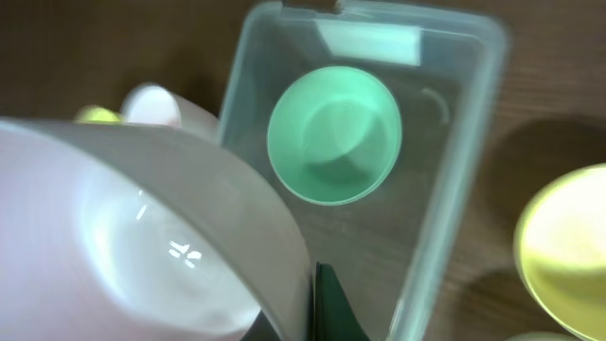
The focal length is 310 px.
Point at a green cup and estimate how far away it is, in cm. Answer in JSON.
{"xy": [335, 122], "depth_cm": 32.0}
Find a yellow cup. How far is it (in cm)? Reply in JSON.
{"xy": [561, 232], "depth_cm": 24.1}
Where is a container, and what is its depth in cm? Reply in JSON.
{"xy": [432, 50], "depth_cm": 23.3}
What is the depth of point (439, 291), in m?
0.277
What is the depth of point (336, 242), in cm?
31.8
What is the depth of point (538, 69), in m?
0.255
